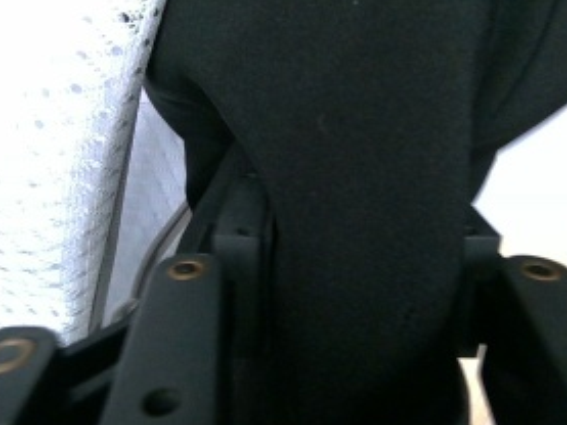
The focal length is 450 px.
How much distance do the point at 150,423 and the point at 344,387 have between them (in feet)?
0.127

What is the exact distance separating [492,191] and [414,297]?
4.70 inches

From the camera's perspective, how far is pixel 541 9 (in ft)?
0.312

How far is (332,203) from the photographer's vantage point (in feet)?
0.241

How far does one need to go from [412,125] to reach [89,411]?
0.064 meters

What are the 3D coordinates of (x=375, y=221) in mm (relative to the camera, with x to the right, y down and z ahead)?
(15, 1, 72)

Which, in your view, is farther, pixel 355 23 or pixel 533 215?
pixel 533 215

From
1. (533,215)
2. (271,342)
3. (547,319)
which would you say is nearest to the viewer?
(547,319)

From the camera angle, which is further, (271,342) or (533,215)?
(533,215)

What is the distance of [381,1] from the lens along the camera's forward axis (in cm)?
7.1

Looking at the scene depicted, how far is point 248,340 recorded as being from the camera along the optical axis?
0.079 m

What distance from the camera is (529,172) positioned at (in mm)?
172

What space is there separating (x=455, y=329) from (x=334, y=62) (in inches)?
2.01

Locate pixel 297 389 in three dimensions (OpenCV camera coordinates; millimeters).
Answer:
(3, 30, 76)

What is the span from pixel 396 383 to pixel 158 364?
0.041m

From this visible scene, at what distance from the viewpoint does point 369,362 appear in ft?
0.242

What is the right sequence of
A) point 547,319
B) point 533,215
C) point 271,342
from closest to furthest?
1. point 547,319
2. point 271,342
3. point 533,215

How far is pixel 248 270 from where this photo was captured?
7.8 centimetres

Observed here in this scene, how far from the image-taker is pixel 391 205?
0.234 feet

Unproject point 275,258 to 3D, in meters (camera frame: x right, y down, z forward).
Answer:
(-0.001, 0.008, 0.079)

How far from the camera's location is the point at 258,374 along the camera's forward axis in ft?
0.263

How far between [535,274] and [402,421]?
0.112ft

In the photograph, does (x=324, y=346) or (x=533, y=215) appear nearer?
(x=324, y=346)
